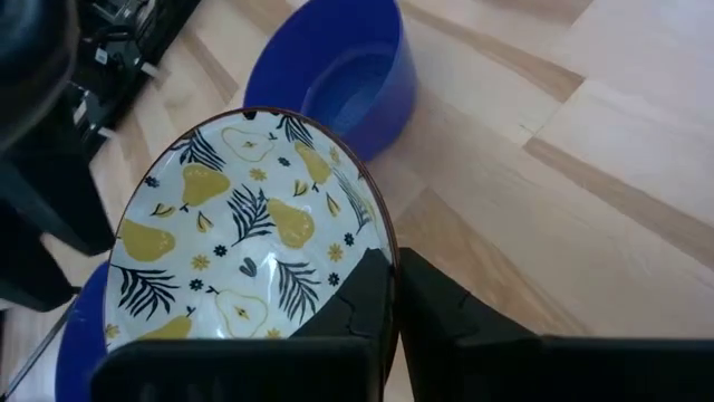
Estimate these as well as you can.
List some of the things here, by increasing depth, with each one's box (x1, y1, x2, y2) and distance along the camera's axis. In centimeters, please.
blue plastic bowl: [244, 0, 416, 161]; 26.7 cm
blue plastic bowl: [55, 262, 108, 402]; 29.2 cm

